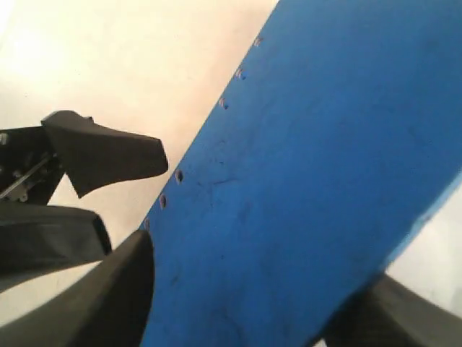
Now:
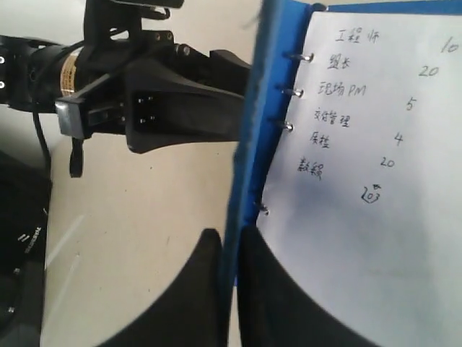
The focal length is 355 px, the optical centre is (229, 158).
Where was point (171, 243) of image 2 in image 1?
[58, 290]
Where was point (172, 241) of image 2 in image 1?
[59, 287]
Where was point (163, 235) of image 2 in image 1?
[50, 284]
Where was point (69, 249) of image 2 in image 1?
out of view
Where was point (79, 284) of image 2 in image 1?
out of view
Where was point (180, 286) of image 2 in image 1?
on the gripper
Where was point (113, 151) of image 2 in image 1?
out of view
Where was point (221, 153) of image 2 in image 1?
hidden
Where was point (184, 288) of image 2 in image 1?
on the gripper
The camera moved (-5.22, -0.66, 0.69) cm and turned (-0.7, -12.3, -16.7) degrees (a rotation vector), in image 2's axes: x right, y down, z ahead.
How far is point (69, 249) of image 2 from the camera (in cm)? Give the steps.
In image 1: out of view, so can't triangulate
Estimated depth ≈ 52.2 cm
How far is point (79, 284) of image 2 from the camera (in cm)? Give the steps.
In image 1: out of view, so can't triangulate
Estimated depth ≈ 44.6 cm
